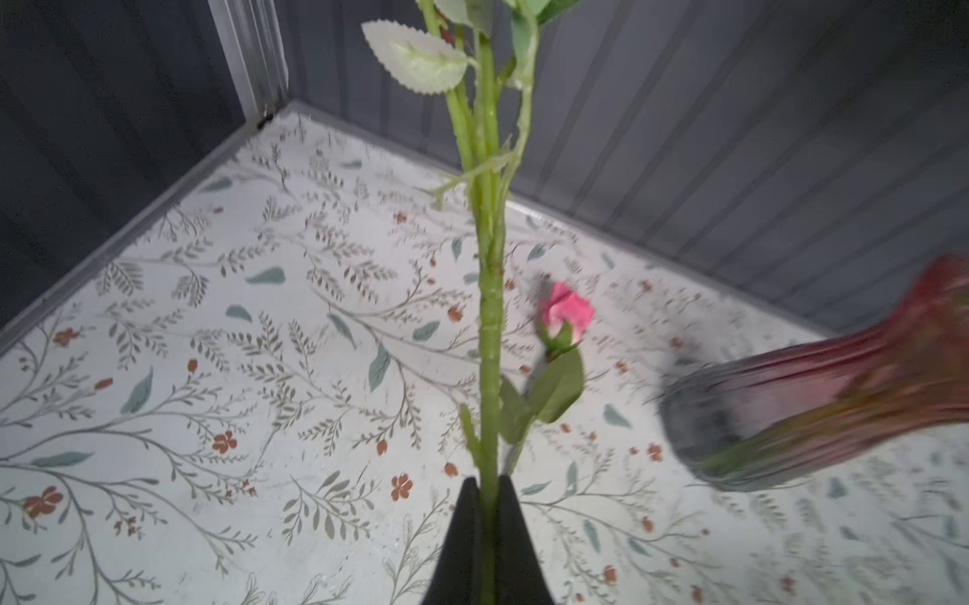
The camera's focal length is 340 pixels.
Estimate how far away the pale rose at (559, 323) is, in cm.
31.7
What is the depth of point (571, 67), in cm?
34.9
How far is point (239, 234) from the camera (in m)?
0.323
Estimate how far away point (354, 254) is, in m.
0.344
